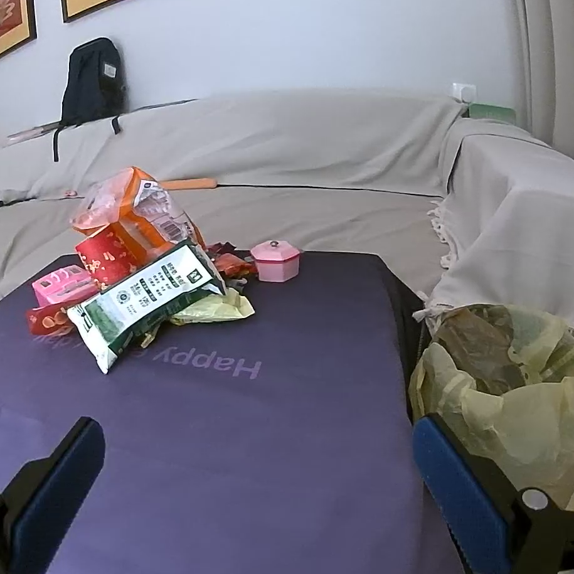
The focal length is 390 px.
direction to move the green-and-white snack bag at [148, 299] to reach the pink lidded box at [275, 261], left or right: right
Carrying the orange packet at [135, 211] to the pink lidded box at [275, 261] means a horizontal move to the right in the frame.
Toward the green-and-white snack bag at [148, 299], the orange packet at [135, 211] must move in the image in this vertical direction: down.
